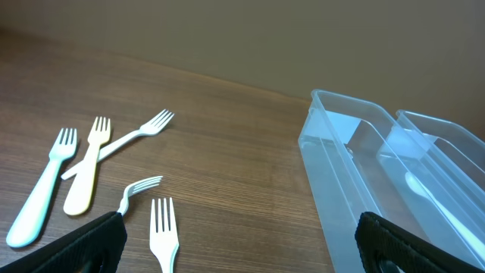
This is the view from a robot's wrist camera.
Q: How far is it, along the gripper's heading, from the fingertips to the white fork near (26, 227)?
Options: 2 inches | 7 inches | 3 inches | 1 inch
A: 3 inches
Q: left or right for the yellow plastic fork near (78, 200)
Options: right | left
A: left
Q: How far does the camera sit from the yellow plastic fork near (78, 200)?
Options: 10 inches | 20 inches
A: 10 inches
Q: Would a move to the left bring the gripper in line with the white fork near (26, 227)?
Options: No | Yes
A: Yes
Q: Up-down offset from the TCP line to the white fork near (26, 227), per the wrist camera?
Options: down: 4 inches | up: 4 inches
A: down: 4 inches
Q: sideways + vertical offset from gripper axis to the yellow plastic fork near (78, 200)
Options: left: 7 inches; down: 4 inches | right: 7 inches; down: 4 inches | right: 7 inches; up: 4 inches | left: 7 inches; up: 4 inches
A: left: 7 inches; down: 4 inches
